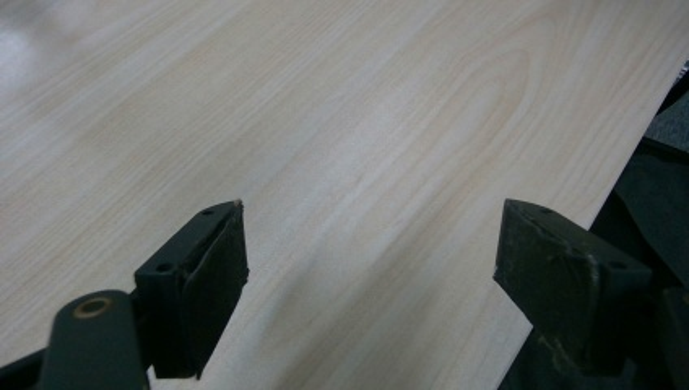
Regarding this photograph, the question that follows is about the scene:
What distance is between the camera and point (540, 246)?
3.06 inches

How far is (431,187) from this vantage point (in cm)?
14.1

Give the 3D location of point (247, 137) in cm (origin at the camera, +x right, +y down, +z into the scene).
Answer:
(-4.2, -2.5, 15.1)

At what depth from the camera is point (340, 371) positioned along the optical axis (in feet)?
0.38

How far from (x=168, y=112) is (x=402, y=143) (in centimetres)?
10.5

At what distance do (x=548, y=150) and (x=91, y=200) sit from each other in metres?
0.19

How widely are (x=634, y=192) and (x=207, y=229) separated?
15.9cm

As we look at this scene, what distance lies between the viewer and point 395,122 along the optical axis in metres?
0.15

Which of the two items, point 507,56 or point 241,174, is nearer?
point 241,174

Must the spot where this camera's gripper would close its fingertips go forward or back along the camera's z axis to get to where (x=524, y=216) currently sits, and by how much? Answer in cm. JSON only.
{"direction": "back", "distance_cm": 2.9}

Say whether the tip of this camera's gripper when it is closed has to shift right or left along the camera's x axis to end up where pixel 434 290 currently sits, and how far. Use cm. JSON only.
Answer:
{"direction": "right", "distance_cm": 2.2}

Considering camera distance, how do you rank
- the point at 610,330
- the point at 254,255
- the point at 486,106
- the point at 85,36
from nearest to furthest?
1. the point at 610,330
2. the point at 254,255
3. the point at 486,106
4. the point at 85,36

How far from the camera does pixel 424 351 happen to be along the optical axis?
117 millimetres

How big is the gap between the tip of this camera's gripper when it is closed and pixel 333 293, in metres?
0.03

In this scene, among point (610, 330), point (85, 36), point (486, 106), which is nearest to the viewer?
point (610, 330)

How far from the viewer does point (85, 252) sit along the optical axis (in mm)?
132

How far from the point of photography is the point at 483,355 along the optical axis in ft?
0.38

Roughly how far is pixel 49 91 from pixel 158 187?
0.08 metres

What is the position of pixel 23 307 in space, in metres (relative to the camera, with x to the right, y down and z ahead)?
(-0.114, 0.040, 0.125)

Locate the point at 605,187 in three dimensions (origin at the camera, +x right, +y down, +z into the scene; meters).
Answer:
(0.104, -0.003, 0.139)

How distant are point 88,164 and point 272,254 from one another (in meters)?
0.09

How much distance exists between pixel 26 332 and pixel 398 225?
136 millimetres

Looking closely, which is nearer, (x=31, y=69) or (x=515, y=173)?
(x=515, y=173)

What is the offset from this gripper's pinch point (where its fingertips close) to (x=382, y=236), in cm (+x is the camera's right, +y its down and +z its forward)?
(0.5, 0.8, 2.0)

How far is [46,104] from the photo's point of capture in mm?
160

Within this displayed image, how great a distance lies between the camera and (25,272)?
13.0 cm

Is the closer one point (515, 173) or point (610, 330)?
point (610, 330)
